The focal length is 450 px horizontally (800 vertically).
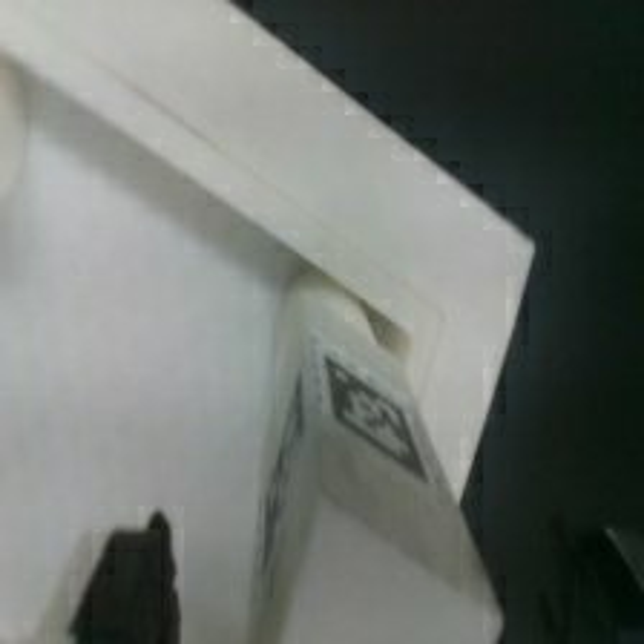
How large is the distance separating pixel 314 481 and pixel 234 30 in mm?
75

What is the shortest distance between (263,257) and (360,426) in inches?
2.95

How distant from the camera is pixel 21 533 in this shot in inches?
6.23

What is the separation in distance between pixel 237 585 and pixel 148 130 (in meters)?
0.099

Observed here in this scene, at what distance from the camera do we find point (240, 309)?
152 millimetres

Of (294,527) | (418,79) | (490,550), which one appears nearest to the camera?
(294,527)

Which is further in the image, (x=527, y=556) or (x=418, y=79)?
(x=527, y=556)

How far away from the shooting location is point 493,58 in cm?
14.8

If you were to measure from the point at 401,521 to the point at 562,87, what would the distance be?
12.1 centimetres

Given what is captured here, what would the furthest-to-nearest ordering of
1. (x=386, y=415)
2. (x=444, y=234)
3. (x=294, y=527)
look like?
(x=444, y=234) > (x=386, y=415) > (x=294, y=527)

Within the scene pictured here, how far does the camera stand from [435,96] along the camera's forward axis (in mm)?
148

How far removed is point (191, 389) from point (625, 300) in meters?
0.156

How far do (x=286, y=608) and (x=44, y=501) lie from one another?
13.1cm

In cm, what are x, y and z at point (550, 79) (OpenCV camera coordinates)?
(7.4, -4.4, 15.0)

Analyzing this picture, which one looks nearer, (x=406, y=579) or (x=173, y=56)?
(x=406, y=579)

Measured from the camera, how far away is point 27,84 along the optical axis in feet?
0.440

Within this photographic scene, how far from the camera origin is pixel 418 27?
0.144 m

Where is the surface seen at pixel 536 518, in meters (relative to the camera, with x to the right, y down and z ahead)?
(0.082, 0.044, 0.178)

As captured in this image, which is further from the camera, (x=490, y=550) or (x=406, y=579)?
(x=490, y=550)

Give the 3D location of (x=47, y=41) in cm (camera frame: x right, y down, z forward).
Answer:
(-6.7, -3.7, 10.9)

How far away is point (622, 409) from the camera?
0.569 feet

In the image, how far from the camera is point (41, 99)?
0.135 metres

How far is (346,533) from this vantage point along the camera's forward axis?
0.063 metres
